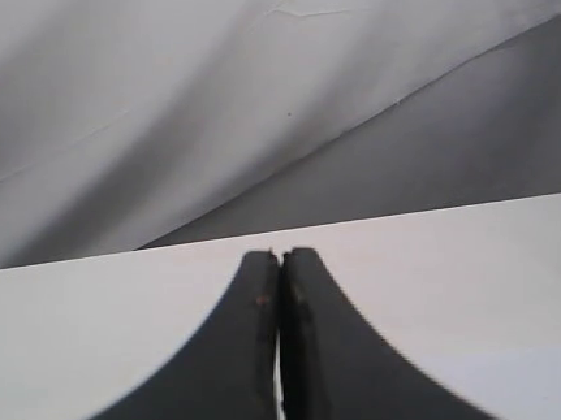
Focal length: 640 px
**Question:** How far is pixel (437, 82) from where the picture was taken?
**Answer:** I'd estimate 99.6cm.

**Question:** From the camera, how far is pixel (111, 398)?
**Answer:** 50.2cm, roughly.

**Question:** So which is further, pixel (138, 105) or pixel (257, 224)?
**Answer:** Probably pixel (257, 224).

